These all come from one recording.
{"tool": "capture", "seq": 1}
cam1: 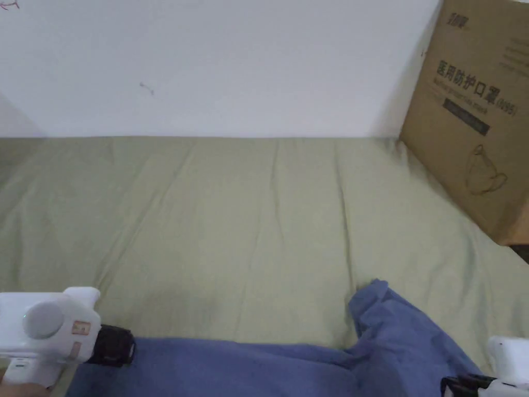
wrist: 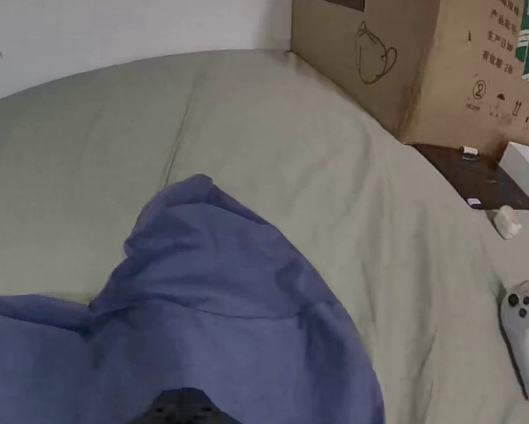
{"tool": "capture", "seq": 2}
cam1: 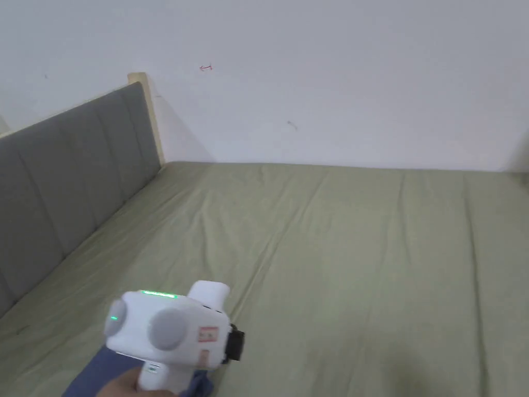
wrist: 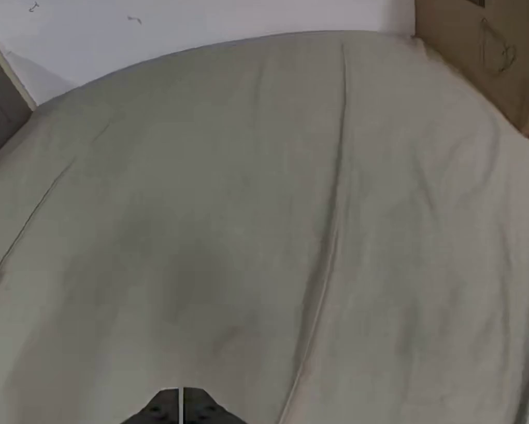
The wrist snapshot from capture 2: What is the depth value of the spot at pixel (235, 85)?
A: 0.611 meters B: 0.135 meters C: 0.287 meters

A: 0.611 meters

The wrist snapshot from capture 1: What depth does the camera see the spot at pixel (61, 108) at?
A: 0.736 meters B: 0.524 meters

B: 0.524 meters

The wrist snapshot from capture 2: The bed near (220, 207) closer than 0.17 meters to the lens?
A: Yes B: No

B: No

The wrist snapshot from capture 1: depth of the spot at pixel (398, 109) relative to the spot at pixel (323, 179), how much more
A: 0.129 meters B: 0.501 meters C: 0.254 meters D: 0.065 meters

A: 0.129 meters

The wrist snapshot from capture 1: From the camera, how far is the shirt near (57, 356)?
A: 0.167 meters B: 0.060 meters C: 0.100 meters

A: 0.167 meters

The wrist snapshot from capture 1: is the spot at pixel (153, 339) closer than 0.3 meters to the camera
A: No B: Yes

B: Yes

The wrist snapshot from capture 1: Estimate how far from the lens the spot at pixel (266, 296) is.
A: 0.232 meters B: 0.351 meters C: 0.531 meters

A: 0.232 meters

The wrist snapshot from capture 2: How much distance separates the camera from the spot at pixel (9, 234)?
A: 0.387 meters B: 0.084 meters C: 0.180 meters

A: 0.387 meters

